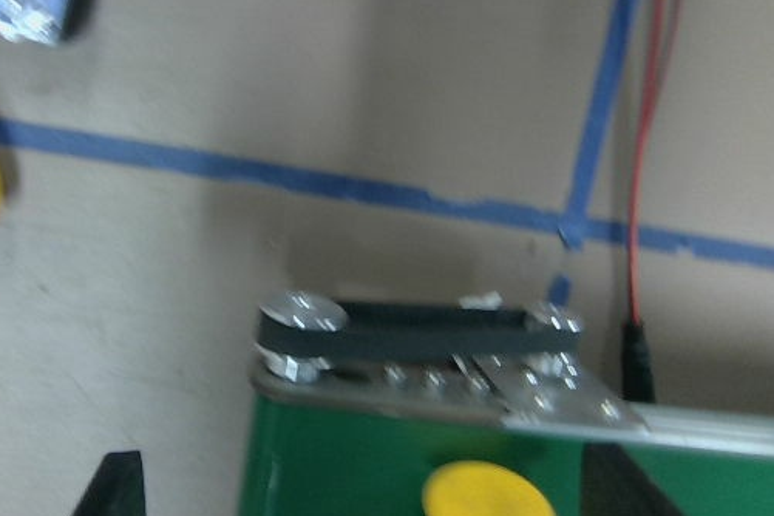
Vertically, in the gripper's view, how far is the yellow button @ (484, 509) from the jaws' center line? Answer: Down 44 mm.
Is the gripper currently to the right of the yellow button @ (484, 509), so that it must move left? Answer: No.
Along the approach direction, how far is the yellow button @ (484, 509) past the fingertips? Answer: Approx. 60 mm.
